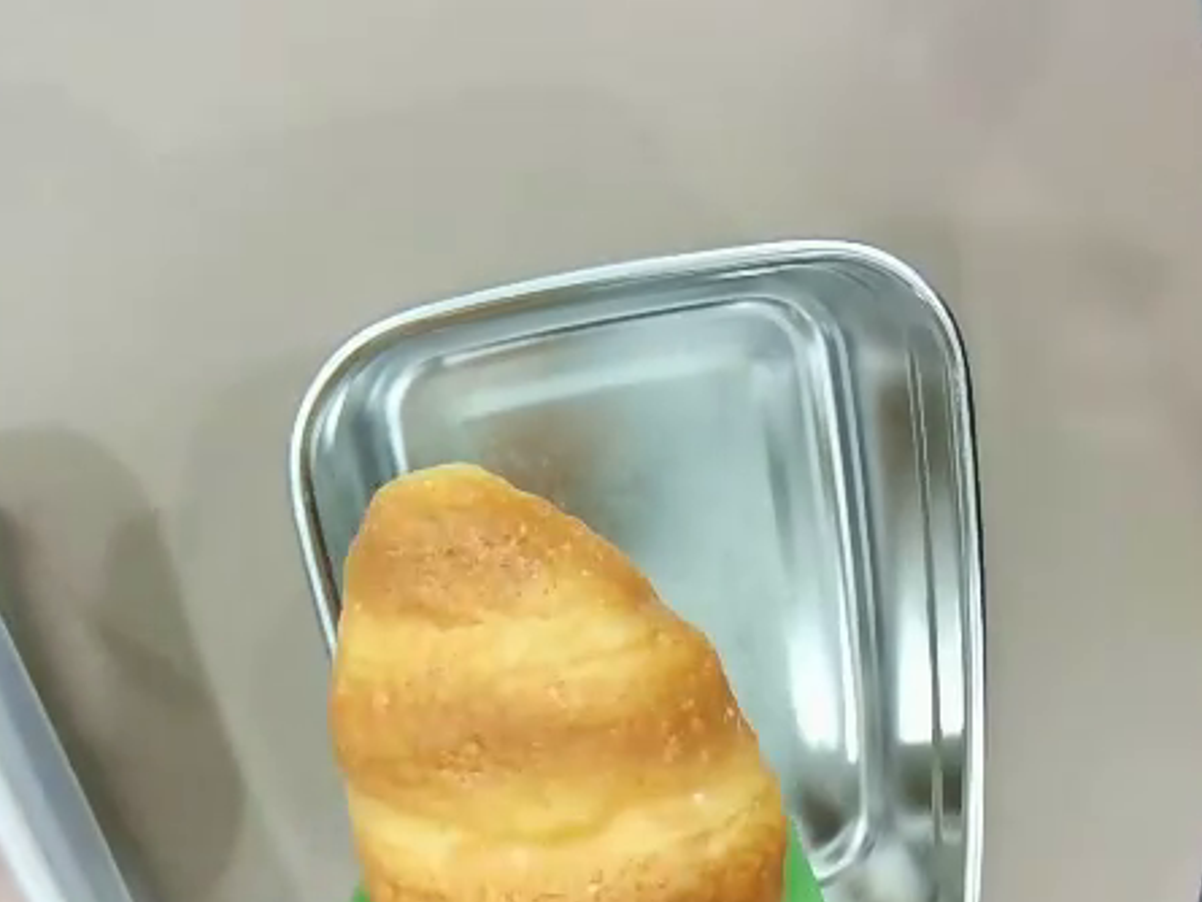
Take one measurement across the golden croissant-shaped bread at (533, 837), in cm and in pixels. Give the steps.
True size ≈ 4.9 cm
Endpoints: (364, 900), (759, 755)
Size in pixels = √((759 − 364)² + (900 − 755)²) = 421 px
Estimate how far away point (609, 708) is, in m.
0.099
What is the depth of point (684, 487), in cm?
23.5
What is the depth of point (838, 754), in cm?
25.6
